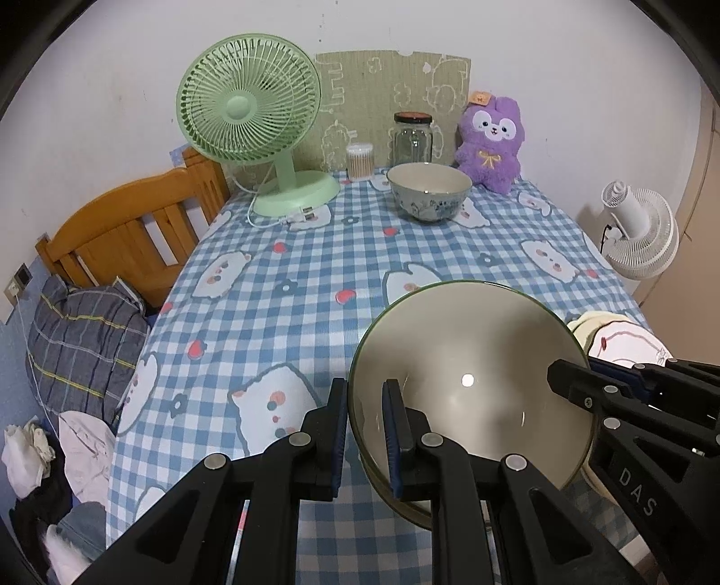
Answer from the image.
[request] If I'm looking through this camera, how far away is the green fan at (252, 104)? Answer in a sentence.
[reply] The distance between the lens and the green fan at (252, 104) is 25.7 cm.
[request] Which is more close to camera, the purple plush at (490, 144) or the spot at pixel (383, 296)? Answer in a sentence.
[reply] Between the purple plush at (490, 144) and the spot at pixel (383, 296), the one more in the foreground is the spot at pixel (383, 296).
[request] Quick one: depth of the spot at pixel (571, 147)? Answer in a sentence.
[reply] The range from the camera to the spot at pixel (571, 147) is 47.1 cm.
